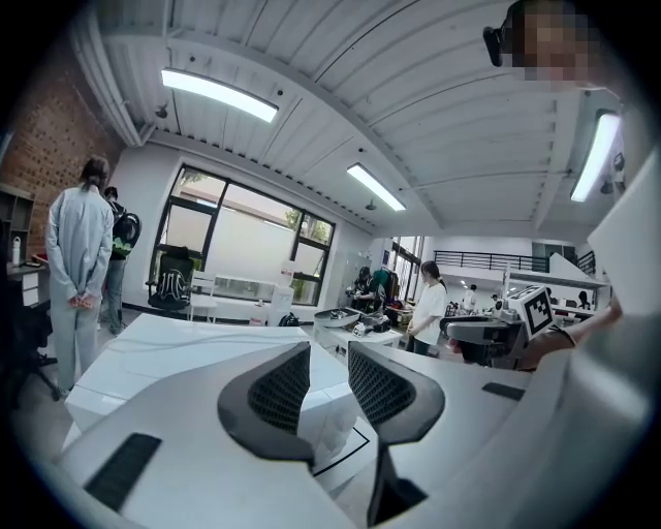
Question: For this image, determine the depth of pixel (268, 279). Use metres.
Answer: 3.17 meters

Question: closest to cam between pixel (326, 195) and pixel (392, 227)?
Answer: Pixel (326, 195)

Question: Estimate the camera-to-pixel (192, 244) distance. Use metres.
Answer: 2.24 meters

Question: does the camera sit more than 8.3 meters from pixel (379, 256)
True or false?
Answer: False

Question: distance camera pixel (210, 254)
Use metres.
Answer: 2.44 meters

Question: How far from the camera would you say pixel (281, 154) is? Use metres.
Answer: 2.12 meters

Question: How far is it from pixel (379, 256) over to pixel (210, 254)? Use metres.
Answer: 4.54 meters

